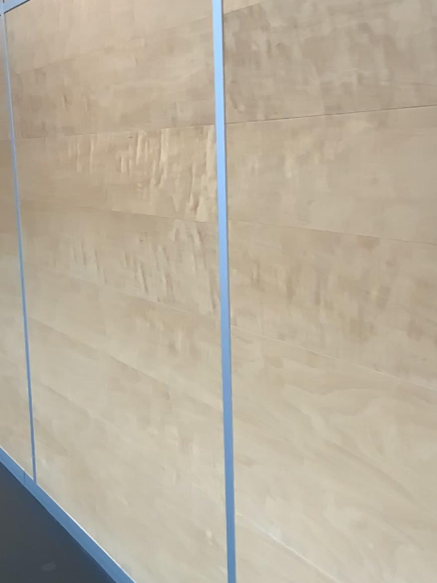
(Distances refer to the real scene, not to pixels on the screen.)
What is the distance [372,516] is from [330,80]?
0.88 metres

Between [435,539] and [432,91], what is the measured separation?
2.63ft

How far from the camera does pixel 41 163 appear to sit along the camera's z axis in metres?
3.10

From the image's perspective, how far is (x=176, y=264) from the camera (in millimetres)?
2214

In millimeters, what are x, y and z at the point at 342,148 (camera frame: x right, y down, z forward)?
(244, -283, 1567)

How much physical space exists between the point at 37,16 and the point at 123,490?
177 centimetres

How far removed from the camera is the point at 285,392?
1.84 meters

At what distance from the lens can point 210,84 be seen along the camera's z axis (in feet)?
6.42

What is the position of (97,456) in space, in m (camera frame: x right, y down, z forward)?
(-0.44, 0.60, 2.91)

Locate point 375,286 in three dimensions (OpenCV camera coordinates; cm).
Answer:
(30, -1, 153)

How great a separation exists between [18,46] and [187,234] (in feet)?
5.06

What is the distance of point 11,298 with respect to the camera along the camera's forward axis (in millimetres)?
3637

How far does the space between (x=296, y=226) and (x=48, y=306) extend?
1.72 metres

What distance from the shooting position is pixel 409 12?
1371mm

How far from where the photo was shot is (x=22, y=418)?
3.67 m

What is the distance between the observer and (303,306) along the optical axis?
173 cm

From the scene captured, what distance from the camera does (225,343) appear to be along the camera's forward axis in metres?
2.06
